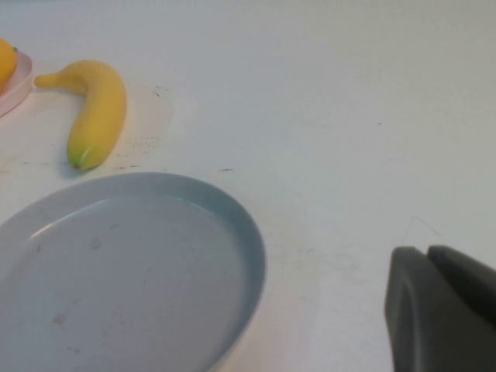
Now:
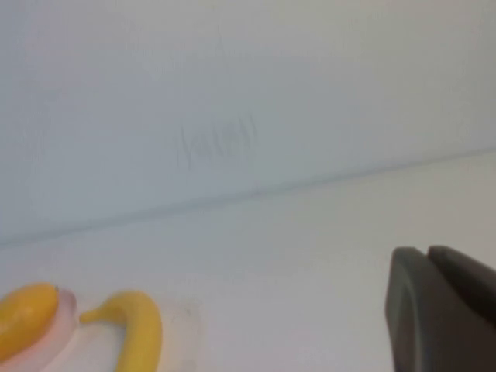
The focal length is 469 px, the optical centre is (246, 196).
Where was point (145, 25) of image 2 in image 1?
out of view
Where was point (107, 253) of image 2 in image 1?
[69, 22]
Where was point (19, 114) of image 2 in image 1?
out of view
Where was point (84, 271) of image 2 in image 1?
[42, 38]
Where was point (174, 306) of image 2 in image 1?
[142, 85]
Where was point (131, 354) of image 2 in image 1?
[90, 120]
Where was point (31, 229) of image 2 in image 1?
out of view
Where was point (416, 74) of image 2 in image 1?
out of view
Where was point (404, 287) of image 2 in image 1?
on the gripper
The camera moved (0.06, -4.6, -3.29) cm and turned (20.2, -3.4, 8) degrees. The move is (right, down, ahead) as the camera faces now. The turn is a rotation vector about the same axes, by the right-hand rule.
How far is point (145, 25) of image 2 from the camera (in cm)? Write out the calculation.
Same point in image 1: out of view, so can't triangulate
Depth by eye ≈ 57.7 cm
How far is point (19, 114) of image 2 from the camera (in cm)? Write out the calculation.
Same point in image 1: out of view, so can't triangulate
Depth by eye ≈ 61.2 cm
